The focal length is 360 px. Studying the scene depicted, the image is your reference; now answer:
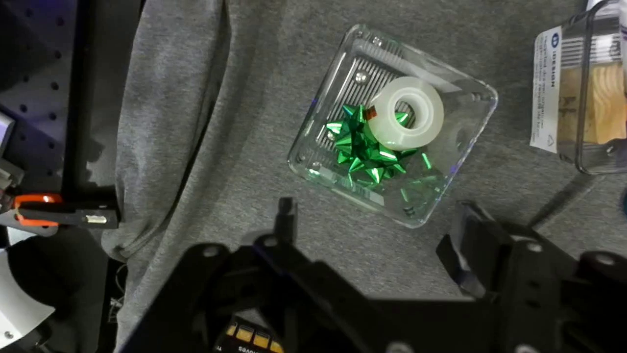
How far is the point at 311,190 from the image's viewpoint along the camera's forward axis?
324 mm

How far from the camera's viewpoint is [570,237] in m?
0.322

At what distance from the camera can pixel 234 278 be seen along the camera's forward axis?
0.112 m

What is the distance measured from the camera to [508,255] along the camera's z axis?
126 millimetres

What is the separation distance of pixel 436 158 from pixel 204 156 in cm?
19.5

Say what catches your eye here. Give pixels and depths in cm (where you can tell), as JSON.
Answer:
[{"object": "tape roll", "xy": [431, 120], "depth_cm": 27.0}, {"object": "clear case", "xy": [455, 108]}, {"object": "green ribbon", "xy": [357, 147], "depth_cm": 28.7}]

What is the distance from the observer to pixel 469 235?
0.158 m

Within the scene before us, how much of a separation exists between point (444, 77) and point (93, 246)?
0.355m

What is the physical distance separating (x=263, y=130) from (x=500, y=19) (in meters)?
0.208

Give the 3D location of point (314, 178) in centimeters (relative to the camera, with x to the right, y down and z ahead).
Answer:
(0.1, 0.0, 32.0)

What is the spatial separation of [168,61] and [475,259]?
0.252m

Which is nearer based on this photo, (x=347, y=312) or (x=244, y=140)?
(x=347, y=312)

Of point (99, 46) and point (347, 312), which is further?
point (99, 46)

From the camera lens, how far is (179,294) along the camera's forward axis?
0.304 ft

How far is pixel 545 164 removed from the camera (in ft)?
1.007

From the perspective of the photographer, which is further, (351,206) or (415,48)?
(351,206)

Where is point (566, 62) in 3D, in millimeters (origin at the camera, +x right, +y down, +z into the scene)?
(169, -77, 241)

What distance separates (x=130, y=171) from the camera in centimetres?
30.1
